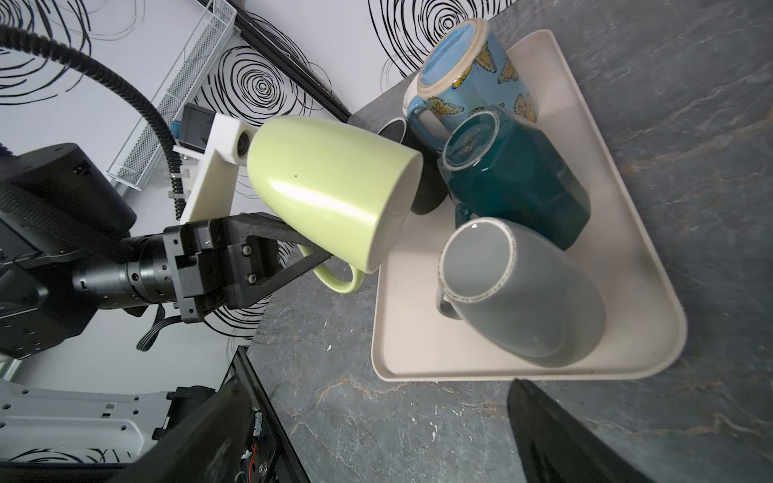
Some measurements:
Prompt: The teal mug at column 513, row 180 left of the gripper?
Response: no

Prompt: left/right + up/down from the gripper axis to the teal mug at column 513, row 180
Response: 3.7 in right / 1.6 in up

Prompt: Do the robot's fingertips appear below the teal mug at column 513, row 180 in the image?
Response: yes

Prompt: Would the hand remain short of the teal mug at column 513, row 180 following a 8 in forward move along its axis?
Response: no

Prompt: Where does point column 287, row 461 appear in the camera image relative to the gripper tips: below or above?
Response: below

